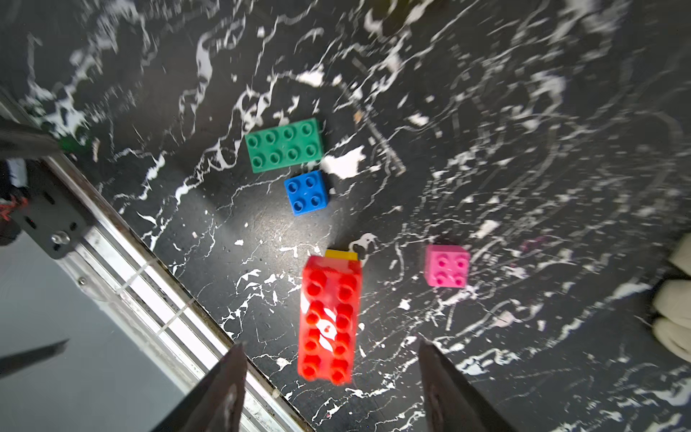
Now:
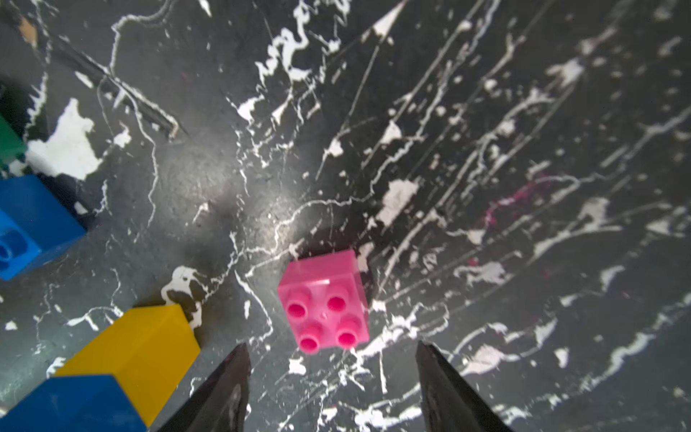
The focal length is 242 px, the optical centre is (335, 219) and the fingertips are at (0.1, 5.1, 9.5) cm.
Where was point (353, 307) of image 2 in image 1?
[464, 267]
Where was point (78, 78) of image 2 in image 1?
[369, 140]
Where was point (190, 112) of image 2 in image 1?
[412, 167]
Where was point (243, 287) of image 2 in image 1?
[397, 251]
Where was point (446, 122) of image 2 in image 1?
[516, 202]
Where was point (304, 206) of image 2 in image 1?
[445, 220]
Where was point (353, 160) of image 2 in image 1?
[475, 206]
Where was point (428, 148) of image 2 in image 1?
[506, 210]
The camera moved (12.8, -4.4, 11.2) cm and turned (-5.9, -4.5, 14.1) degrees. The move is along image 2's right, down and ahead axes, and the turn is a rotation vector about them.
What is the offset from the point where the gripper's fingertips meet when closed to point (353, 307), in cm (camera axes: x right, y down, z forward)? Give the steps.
In image 1: (464, 267)
Lens distortion: small
Corrected for the turn = (464, 267) rotated by (5.9, 4.5, -14.1) degrees = (493, 207)
Disparity in x = 493 - 353 = 140 px
Pixels from centre = 493 - 335 = 158 px
Depth = (focal length * move right - pixels from centre * move ahead) / disparity = (242 * 12.8 - 158 * 11.2) / 140 = (3097.6 - 1769.6) / 140 = 1328 / 140 = 9.5 cm
Right of the camera: about 0.7 cm
Down from the camera: about 3.2 cm
From the fingertips = (right, down, depth) - fingertips = (0.7, 3.2, 9.5) - (0.1, 5.1, 9.5) = (0.6, -1.9, 0.0) cm
Between the fingers? maybe
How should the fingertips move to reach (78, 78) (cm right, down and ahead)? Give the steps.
In image 1: (369, 140)
Lens distortion: small
Corrected for the turn = (369, 140) rotated by (5.9, 4.5, -14.1) degrees = (366, 102)
Disparity in x = 366 - 78 = 288 px
Pixels from centre = 366 - 335 = 31 px
Depth = (focal length * move right - pixels from centre * move ahead) / disparity = (242 * 12.8 - 31 * 11.2) / 288 = (3097.6 - 347.2) / 288 = 2750.4 / 288 = 9.6 cm
Right of the camera: about -10.3 cm
Down from the camera: about -5.2 cm
From the fingertips = (right, down, depth) - fingertips = (-10.3, -5.2, 9.6) - (0.1, 5.1, 9.5) = (-10.4, -10.3, 0.1) cm
Between the fingers? no
